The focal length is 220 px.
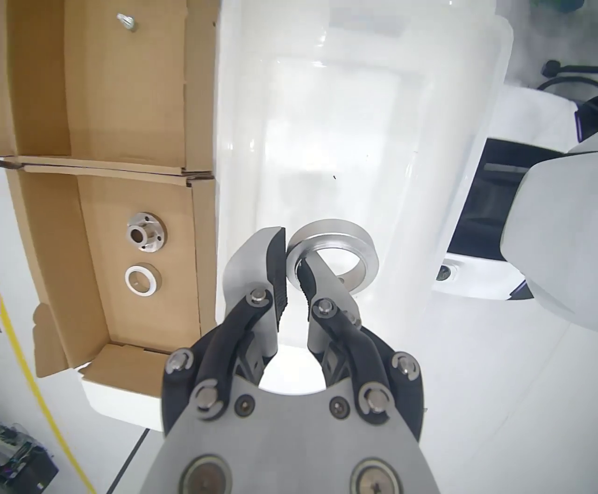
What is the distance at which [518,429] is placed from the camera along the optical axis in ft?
4.264

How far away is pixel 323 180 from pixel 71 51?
13.87 inches

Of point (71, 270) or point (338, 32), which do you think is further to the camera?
point (71, 270)

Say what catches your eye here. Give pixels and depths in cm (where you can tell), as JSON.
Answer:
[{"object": "clear tray", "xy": [349, 143]}, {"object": "metal ring", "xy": [331, 228]}, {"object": "flanged hub", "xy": [145, 232], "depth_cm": 28.5}, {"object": "white washer", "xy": [143, 280], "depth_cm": 33.5}]

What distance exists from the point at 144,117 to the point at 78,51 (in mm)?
118

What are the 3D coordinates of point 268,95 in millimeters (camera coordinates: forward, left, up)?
(241, 26, 171)

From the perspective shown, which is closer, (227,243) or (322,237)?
(322,237)

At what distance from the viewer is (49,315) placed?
1.040ft

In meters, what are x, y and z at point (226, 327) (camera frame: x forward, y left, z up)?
(0.078, 0.023, -0.027)

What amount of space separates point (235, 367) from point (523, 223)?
1.261 feet

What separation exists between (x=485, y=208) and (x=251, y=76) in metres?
0.701

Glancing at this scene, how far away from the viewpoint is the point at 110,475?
6.258 ft

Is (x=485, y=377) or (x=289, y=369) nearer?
(x=289, y=369)

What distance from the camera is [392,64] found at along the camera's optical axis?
22.2cm

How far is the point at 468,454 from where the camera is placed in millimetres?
1394

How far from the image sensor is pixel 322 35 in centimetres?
21.9

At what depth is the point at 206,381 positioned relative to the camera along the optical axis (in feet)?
0.203

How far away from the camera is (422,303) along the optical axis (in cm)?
30.0
